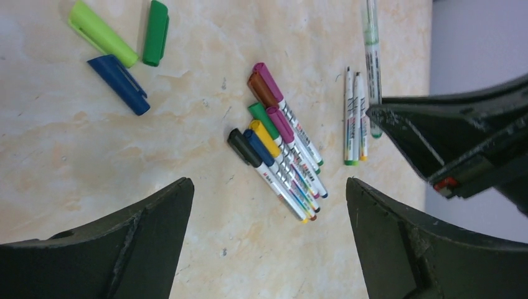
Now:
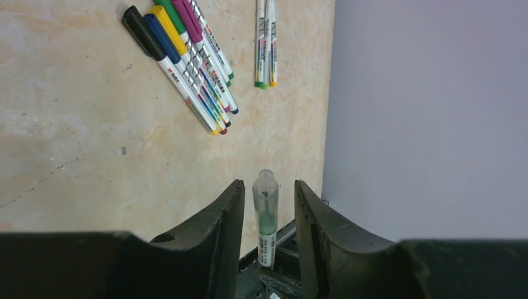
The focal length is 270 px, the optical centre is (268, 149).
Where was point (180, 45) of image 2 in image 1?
[274, 149]
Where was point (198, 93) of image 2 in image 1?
[289, 188]
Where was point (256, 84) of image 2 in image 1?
[345, 162]
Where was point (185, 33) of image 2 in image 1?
[278, 137]
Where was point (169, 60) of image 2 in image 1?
[265, 164]
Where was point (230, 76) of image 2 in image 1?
[320, 163]
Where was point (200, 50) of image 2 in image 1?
[292, 148]
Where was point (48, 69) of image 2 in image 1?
hidden
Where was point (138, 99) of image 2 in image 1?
[238, 204]
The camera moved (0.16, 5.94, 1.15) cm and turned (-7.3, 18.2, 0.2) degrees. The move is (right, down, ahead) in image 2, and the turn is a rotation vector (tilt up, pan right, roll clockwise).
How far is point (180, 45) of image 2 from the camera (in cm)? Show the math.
In image 1: (274, 149)
Lens distortion: small
With the camera's turn undone = (274, 149) rotated by (7.3, -18.2, -0.2) degrees = (185, 113)
Shift in y = 113 − 45 = 68 px
Pixels from centre = 113 − 149 = -36 px
Depth = (focal length × move down − pixels from centre × move ahead) ÷ shift = (270 × 5.94 − (-36) × 1.15) ÷ 68 = (1603.8 − (-41.4)) ÷ 68 = 1645.2 ÷ 68 = 24.2 cm
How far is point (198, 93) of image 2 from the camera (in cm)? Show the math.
In image 1: (289, 188)
Lens distortion: small
With the camera's turn undone = (289, 188) rotated by (7.3, -18.2, -0.2) degrees = (202, 154)
Shift in y = 154 − 93 = 61 px
Pixels from centre = 154 − 149 = 5 px
Depth = (focal length × move down − pixels from centre × move ahead) ÷ shift = (270 × 5.94 − 5 × 1.15) ÷ 61 = (1603.8 − 5.75) ÷ 61 = 1598.05 ÷ 61 = 26.2 cm
